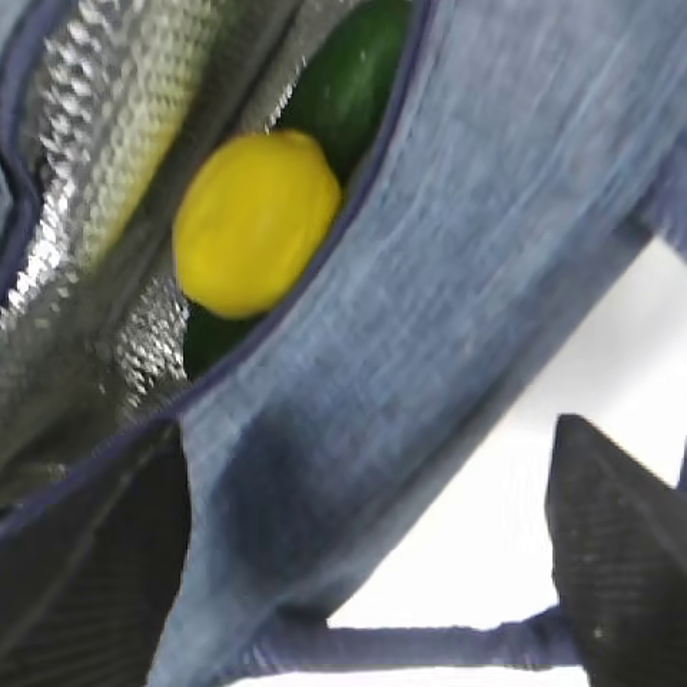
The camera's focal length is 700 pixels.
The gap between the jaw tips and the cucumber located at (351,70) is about 154 mm.
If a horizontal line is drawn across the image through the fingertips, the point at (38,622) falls below it.
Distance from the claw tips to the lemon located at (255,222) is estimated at 109 mm.
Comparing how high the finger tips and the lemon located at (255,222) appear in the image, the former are lower.
